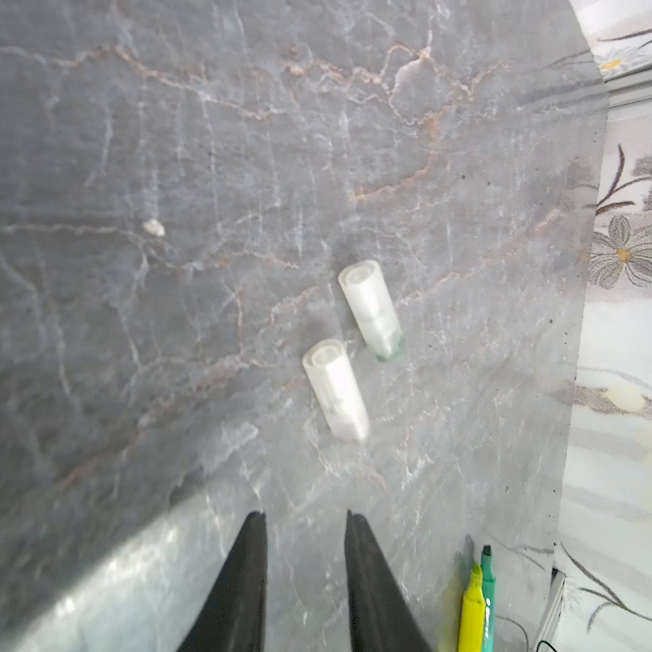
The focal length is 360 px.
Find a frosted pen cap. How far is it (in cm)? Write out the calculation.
Location: (327, 368)
Edges: (319, 342), (353, 440)
Span in pixels = √((353 - 319)² + (440 - 342)²) = 104 px
Real span ≈ 3.6 cm
Distance = focal length · real span / span in pixels = 360 · 3.6 / 104 = 12.5 cm
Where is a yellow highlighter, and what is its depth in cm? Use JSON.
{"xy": [472, 612], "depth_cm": 26.8}
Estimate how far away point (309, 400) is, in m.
0.13
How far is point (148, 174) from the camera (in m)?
0.09
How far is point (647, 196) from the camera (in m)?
0.52
